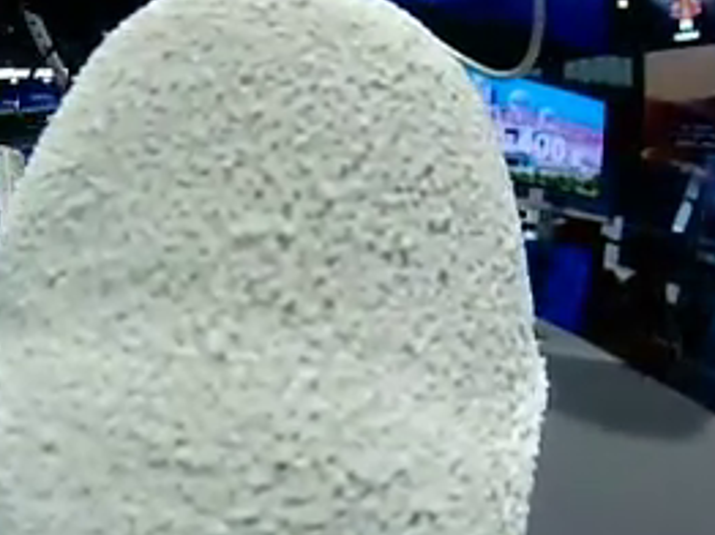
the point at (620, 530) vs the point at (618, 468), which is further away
point at (618, 468)

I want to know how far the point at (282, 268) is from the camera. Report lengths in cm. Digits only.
5.5

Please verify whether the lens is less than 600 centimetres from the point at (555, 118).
Yes

